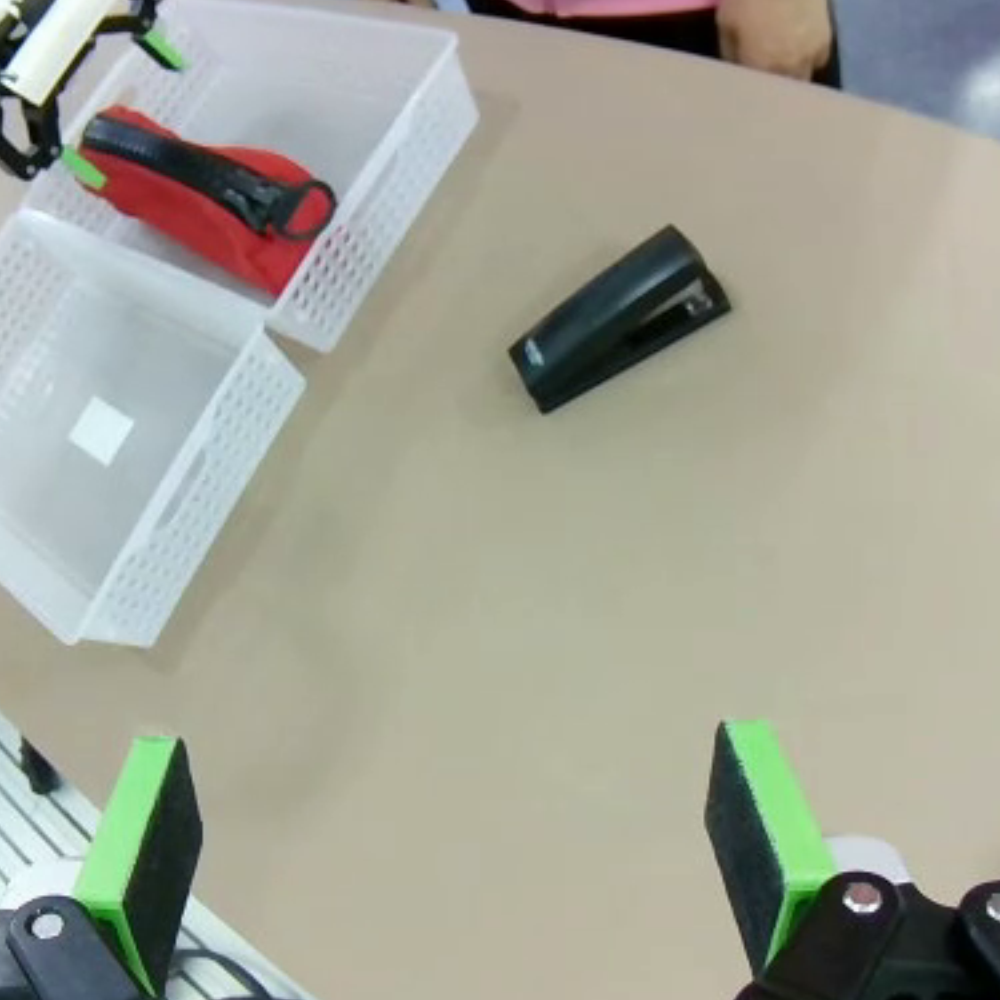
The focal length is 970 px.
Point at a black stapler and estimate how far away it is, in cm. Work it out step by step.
Pixel: (654, 297)
Endpoints: (525, 382), (703, 264)
Apparent span = √((703 − 525)² + (382 − 264)²) = 214 px
Real span ≈ 11.0 cm
Depth = focal length × real span ÷ apparent span = 970 × 11.0 ÷ 214 = 49.9 cm
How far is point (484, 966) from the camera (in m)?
0.438
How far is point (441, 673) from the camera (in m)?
0.499
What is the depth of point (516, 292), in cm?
56.1
